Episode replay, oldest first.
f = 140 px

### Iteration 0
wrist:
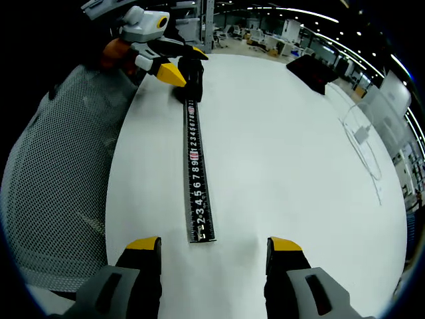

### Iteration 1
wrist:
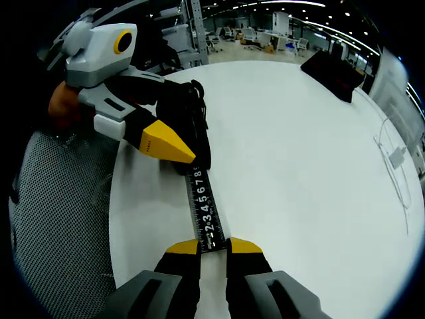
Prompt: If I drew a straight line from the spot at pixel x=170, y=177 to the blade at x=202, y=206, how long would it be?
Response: 0.061 meters

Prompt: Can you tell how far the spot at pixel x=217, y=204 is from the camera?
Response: 0.141 meters

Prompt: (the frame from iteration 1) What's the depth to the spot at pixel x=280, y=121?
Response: 0.189 meters

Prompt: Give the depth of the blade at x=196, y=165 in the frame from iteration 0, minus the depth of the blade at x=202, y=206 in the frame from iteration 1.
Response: 0.037 meters

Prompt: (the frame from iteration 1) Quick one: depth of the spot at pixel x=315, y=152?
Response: 0.157 meters

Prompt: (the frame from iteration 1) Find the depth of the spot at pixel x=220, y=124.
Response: 0.199 meters

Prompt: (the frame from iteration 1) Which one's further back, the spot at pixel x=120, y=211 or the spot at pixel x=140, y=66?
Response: the spot at pixel x=140, y=66

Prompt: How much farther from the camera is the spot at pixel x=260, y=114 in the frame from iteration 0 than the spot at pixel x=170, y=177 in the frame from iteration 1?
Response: 0.060 meters

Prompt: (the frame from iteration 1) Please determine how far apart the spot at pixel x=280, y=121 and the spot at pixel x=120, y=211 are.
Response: 0.258 meters

